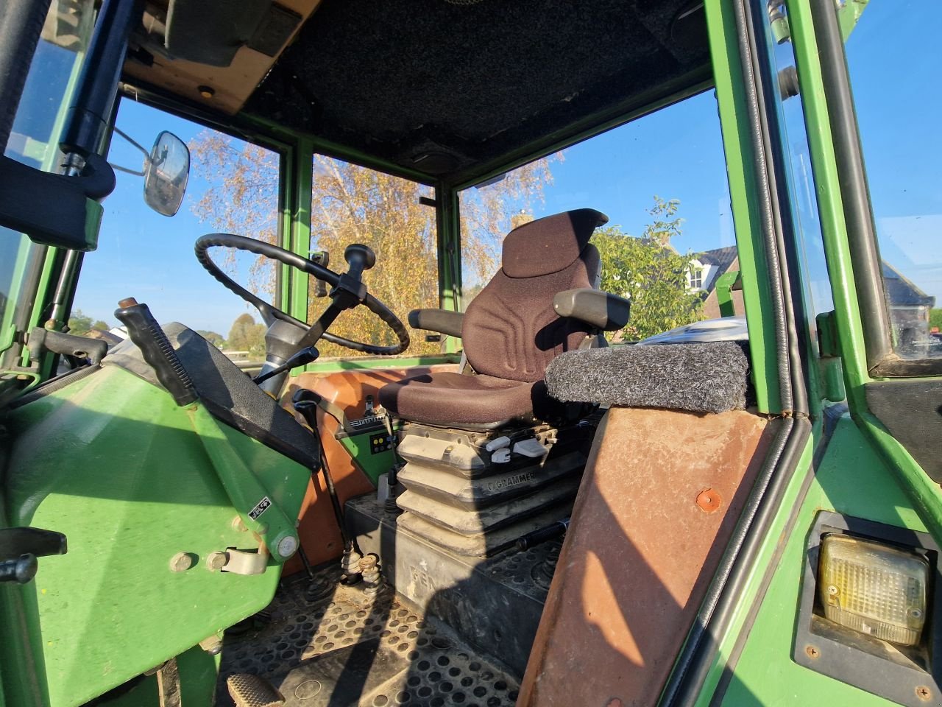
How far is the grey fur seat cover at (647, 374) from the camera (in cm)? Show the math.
Edge pixels: (545, 377), (750, 377)
Real size ≈ 35.2 cm
Size in pixels = 750 - 545 = 205 px
Focal length ≈ 460 px
Distance from the camera = focal length * real size / size in pixels = 460 * 35.2 / 205 = 79.0 cm
